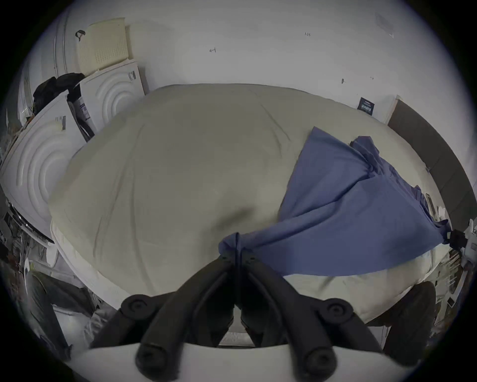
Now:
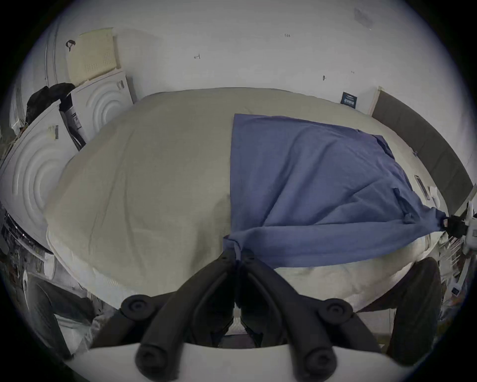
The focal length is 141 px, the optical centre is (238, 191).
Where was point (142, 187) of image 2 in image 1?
[149, 190]
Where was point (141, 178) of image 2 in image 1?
[148, 180]
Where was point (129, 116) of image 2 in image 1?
[140, 108]
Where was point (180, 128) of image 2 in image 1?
[192, 125]
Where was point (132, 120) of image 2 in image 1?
[142, 112]
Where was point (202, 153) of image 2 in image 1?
[215, 157]
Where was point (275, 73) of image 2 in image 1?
[293, 73]
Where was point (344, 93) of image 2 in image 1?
[362, 99]
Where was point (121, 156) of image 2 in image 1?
[129, 152]
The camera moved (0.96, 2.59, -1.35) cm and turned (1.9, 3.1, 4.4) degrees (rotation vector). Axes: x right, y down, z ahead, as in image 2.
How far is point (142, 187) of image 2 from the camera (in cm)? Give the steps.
Same point in image 1: (149, 190)
Lens distortion: too large to triangulate
Estimated depth: about 23.2 cm
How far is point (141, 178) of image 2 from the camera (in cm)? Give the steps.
Same point in image 1: (148, 180)
Lens distortion: too large to triangulate
Estimated depth: about 24.5 cm
